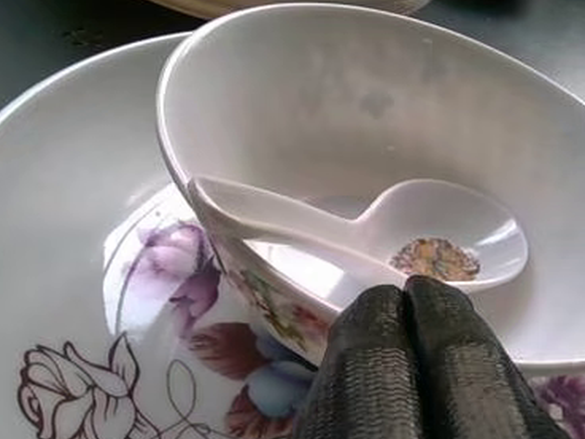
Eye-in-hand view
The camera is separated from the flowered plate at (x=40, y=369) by 13.9 centimetres.
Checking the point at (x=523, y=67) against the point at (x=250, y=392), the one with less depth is the point at (x=250, y=392).
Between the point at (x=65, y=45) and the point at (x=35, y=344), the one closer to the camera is the point at (x=35, y=344).
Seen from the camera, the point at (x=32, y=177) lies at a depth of 16.2 centimetres.
